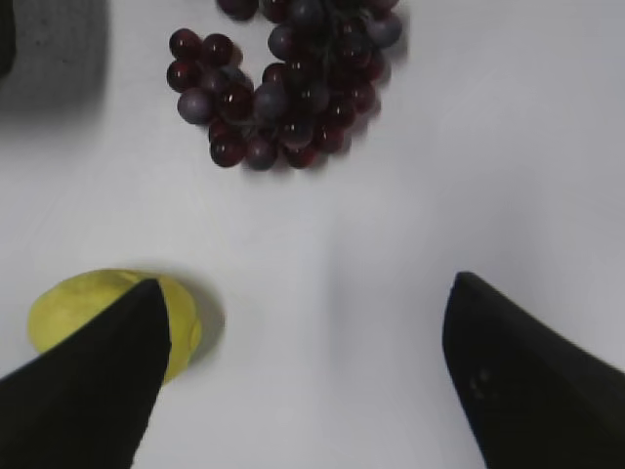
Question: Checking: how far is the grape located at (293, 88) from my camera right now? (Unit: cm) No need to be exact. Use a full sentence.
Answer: Along the camera's viewing axis, the grape located at (293, 88) is 25 centimetres out.

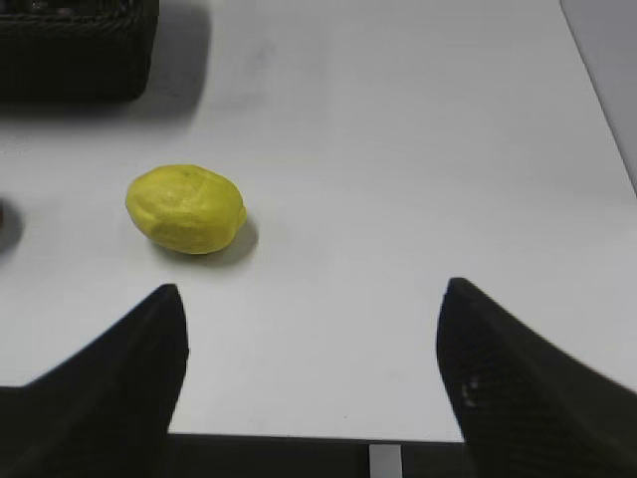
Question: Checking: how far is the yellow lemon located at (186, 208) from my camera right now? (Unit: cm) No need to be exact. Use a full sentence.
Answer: Along the camera's viewing axis, the yellow lemon located at (186, 208) is 35 centimetres out.

